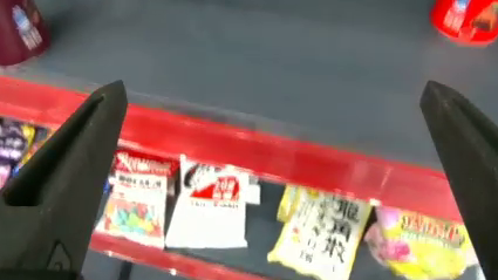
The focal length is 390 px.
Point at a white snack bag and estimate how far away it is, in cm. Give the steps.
Location: (209, 220)
Edge pixels: (177, 202), (245, 215)
Apparent size = sqrt((245 - 177)**2 + (215 - 202)**2) = 69 px
Real size ~ 12.2 cm
Depth = focal length * real size / apparent size = 390 * 12.2 / 69 = 69.0 cm
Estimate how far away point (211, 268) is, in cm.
65.4
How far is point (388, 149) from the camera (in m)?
0.290
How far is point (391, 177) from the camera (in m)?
0.288
